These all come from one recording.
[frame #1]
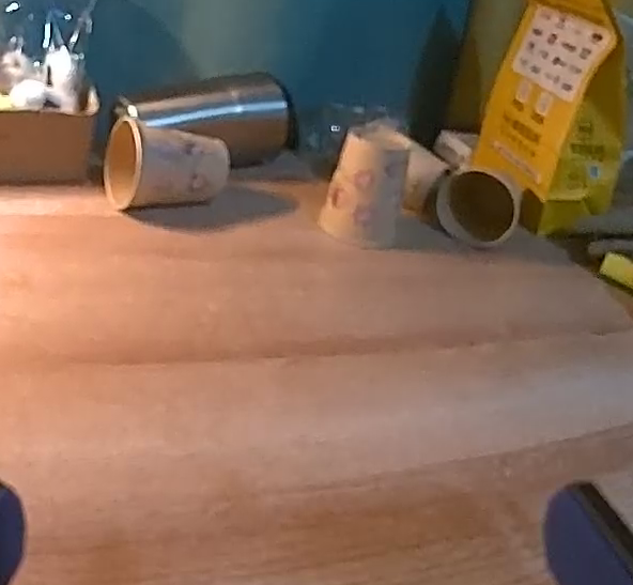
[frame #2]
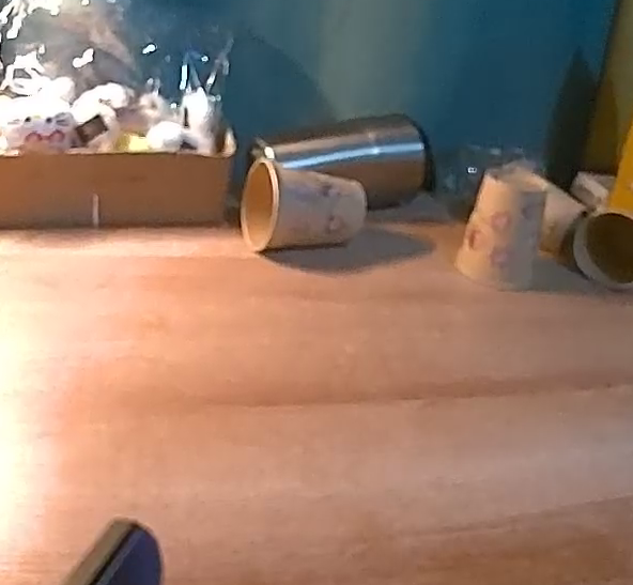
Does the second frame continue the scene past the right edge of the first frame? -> No.
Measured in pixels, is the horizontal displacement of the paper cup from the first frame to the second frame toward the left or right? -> Right.
